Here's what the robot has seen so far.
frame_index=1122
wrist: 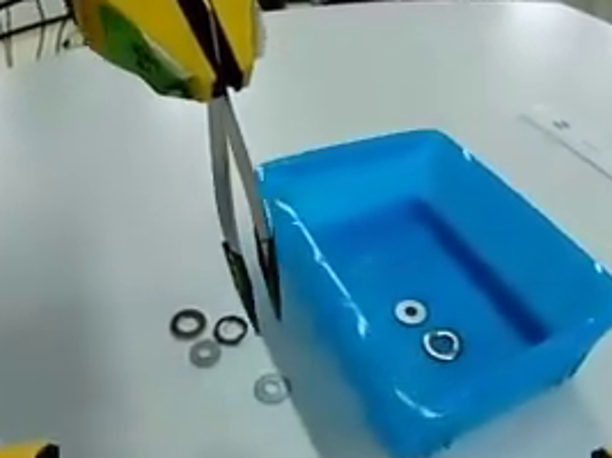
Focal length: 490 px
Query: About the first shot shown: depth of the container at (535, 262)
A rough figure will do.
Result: 23 centimetres.
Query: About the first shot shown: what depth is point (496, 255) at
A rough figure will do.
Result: 26 centimetres.
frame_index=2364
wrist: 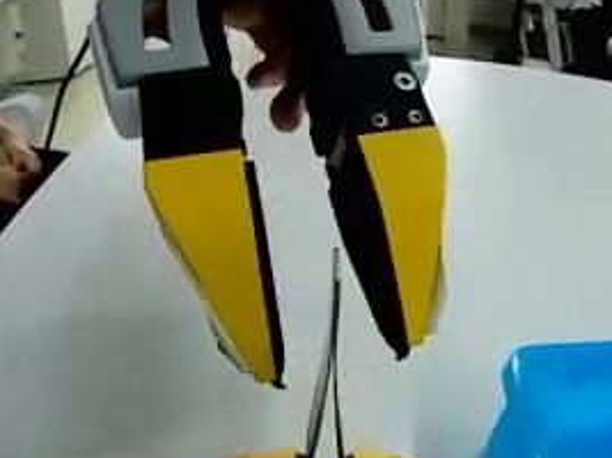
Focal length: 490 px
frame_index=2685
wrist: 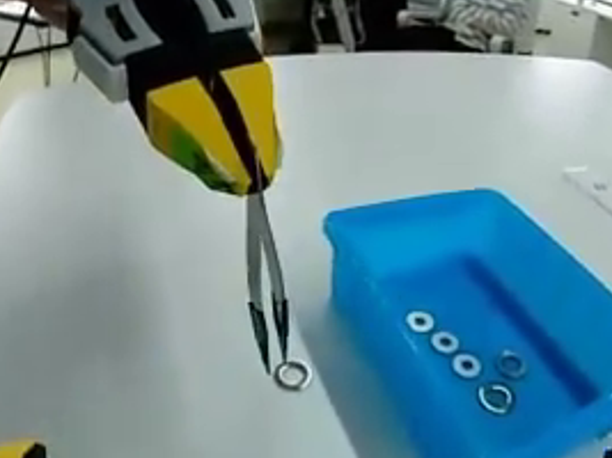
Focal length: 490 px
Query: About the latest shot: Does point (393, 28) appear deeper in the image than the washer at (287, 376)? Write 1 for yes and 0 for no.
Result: 1
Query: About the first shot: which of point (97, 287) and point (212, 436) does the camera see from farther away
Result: Point (97, 287).
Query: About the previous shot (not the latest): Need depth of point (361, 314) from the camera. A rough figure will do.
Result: 23 centimetres.
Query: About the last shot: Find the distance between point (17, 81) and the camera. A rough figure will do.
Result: 306 centimetres.
